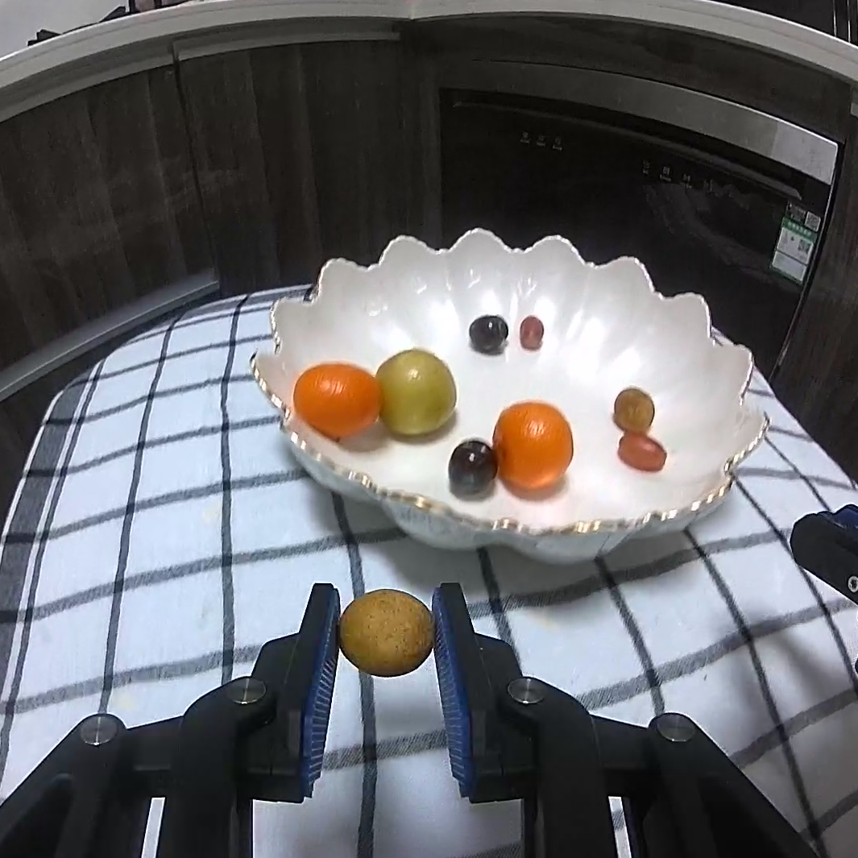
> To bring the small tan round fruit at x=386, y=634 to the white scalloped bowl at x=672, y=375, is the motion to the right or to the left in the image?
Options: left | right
right
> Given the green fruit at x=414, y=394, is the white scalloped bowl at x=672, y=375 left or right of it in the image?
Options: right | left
right
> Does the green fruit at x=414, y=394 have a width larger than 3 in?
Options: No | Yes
No
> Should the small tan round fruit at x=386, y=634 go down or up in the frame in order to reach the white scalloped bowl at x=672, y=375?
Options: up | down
up
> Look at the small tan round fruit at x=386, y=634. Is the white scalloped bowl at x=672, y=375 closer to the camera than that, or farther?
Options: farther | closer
farther
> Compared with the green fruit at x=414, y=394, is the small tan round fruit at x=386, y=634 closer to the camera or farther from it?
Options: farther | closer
closer
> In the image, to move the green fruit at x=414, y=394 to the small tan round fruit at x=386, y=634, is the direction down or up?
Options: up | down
down
